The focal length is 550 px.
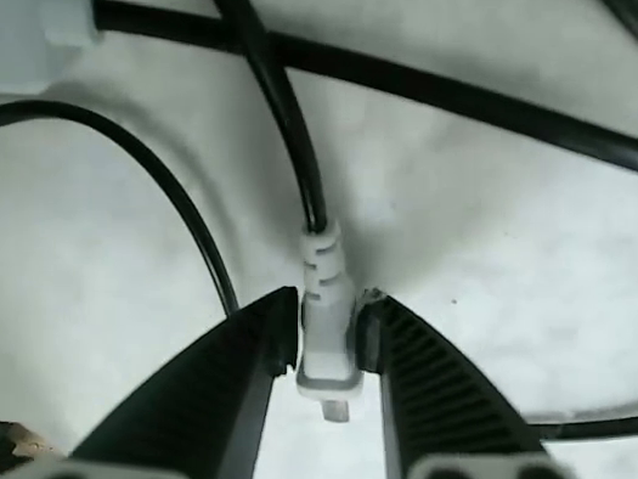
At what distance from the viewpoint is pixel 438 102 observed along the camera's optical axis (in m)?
0.091

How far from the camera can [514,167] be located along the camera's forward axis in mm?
102

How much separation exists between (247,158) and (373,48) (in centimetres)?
3.5

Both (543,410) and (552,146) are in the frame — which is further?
(543,410)

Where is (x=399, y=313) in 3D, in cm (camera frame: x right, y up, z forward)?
(1.7, -1.6, 11.8)

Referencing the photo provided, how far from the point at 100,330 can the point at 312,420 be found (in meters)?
0.067

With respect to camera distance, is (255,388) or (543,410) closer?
(255,388)

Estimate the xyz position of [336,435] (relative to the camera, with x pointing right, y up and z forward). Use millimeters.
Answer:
(5, -59, 166)

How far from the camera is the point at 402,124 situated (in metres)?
0.102

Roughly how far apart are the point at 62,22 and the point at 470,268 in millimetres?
89

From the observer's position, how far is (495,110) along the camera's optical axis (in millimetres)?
89

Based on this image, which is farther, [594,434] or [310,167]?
[594,434]

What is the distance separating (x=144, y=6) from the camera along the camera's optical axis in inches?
3.70

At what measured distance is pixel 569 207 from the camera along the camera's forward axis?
10.4 centimetres

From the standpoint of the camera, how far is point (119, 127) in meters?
0.113

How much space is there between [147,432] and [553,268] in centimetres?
8.3

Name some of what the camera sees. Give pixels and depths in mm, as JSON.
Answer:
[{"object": "table", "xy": [521, 260], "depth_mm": 114}]

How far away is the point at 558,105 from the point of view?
0.305 ft
